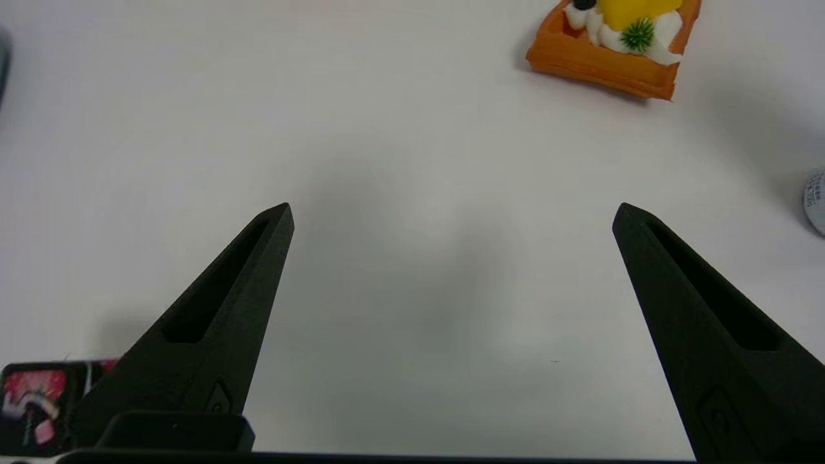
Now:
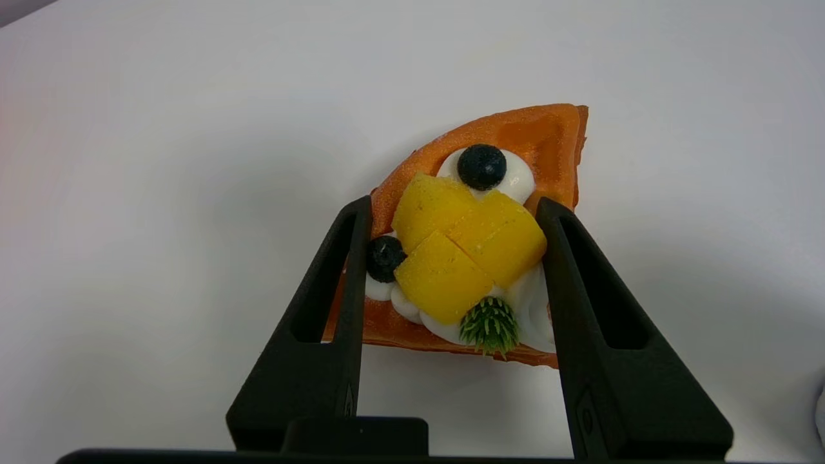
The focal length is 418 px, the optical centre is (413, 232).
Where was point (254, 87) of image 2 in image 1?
out of view
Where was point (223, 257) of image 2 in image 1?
[462, 52]
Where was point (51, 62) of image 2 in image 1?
out of view
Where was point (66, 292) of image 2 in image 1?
[370, 52]
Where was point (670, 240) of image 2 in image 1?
[732, 96]
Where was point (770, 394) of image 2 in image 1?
[764, 187]
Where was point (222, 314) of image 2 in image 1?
[452, 79]
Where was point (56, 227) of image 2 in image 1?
[373, 20]
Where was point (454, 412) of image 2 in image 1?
[569, 153]
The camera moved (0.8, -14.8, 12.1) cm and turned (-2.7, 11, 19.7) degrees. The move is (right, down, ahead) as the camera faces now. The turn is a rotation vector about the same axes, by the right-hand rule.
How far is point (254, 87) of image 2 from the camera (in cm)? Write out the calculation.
Same point in image 1: out of view, so can't triangulate
Depth ≈ 18.1 cm
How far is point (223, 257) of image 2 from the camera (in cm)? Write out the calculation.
Same point in image 1: (462, 52)
Lens distortion: small
Corrected for the turn = (462, 52) rotated by (2.7, -11, -19.7) degrees = (314, 34)
Parallax in y = 34 - 257 = -223 px
Pixels from centre = 34 - 232 = -198 px
Depth = (focal length · move down - pixels from centre · move ahead) / parallax = (418 · (-14.8) - (-198) · 12.1) / (-223) = (-6186.4 - (-2395.8)) / (-223) = -3790.6 / (-223) = 17.0 cm
